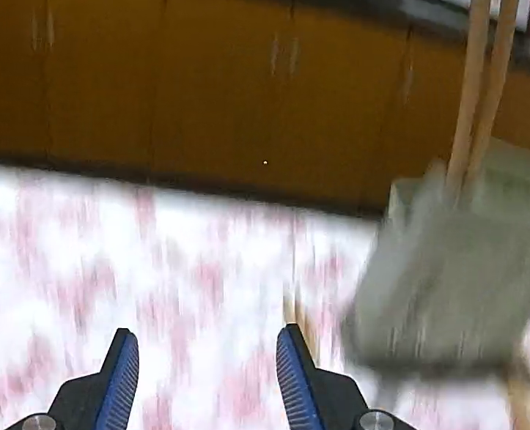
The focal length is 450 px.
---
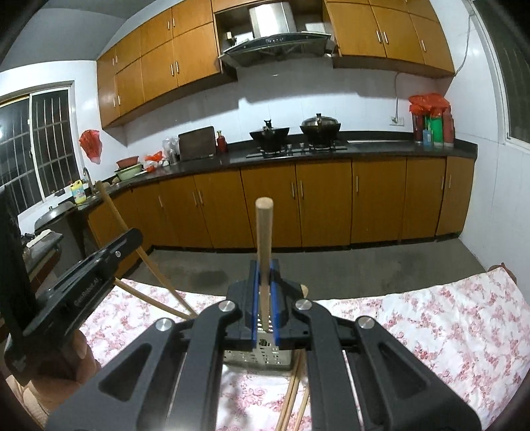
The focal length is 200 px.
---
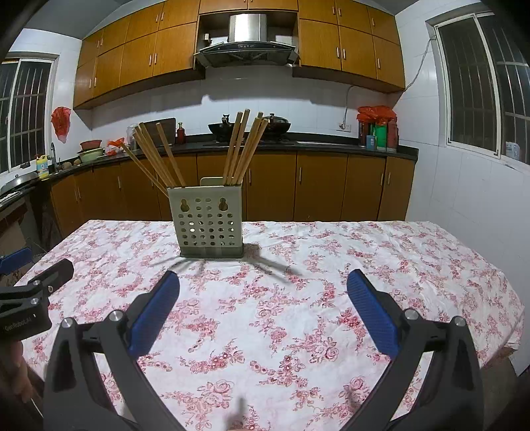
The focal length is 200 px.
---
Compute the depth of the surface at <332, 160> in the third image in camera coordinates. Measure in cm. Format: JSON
{"result_cm": 148}
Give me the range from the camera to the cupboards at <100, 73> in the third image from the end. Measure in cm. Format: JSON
{"result_cm": 132}
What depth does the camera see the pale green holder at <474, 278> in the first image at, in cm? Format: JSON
{"result_cm": 24}
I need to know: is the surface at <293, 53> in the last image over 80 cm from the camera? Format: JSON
{"result": true}
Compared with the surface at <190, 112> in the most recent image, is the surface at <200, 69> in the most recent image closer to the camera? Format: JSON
{"result": true}
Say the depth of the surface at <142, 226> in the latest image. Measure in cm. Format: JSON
{"result_cm": 50}
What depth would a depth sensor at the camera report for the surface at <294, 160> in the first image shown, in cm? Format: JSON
{"result_cm": 152}
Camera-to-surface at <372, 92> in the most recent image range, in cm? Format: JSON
{"result_cm": 173}
